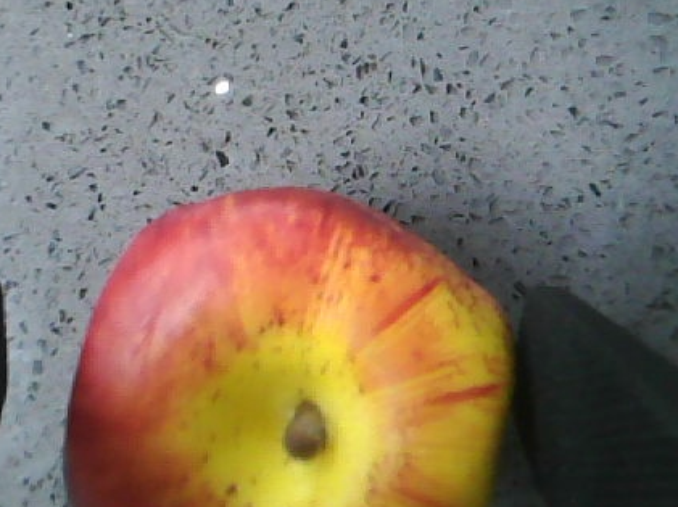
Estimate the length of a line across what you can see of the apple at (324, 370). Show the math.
Real span: about 6.6 cm
Edges: (78, 370), (511, 370)
Span in the image = 511 - 78 = 433 px
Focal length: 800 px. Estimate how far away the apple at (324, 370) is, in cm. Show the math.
Distance = focal length * real span / span in the image = 800 * 6.6 / 433 = 12.2 cm
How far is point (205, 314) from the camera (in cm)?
11.8
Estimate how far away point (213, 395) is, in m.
0.116
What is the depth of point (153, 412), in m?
0.116
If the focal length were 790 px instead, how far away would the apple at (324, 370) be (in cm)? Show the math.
Distance = focal length * real span / span in the image = 790 * 6.6 / 433 = 12.0 cm
